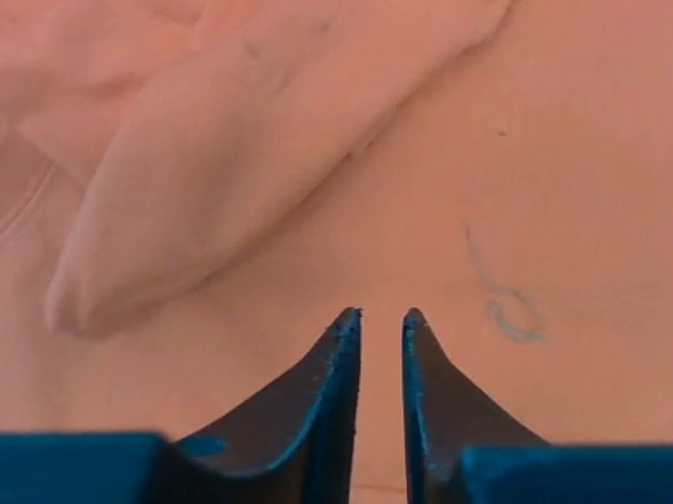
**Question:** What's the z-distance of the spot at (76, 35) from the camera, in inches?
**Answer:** 9

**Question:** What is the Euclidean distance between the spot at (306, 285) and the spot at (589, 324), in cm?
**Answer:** 10

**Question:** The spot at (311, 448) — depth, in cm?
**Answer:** 9

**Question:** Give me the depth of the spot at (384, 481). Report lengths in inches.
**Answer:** 9

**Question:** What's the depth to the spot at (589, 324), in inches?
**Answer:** 8

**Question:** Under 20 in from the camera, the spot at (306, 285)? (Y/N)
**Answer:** Y

